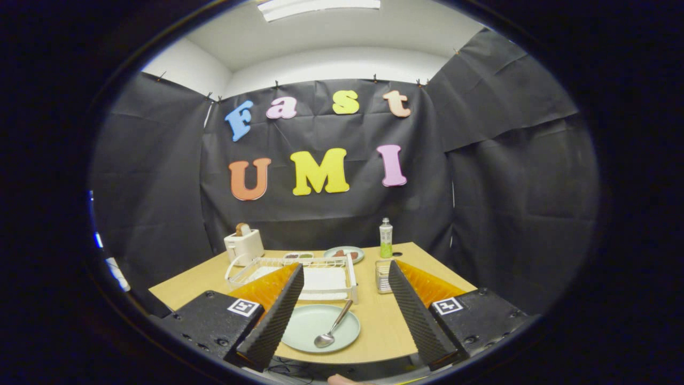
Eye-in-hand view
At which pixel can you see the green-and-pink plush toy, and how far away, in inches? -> No green-and-pink plush toy in this image.
What depth does the camera see the point at (281, 185) at? -> About 39.7 inches.
Where in the image can you see the white dish rack? -> (316, 273)
Locate a white toaster with one point. -> (243, 244)
does the camera sit more than 20 inches from the point at (399, 153) -> Yes.
bottle visible? -> Yes.
Quick one: depth of the wooden table at (382, 321)? -> About 11.7 inches.
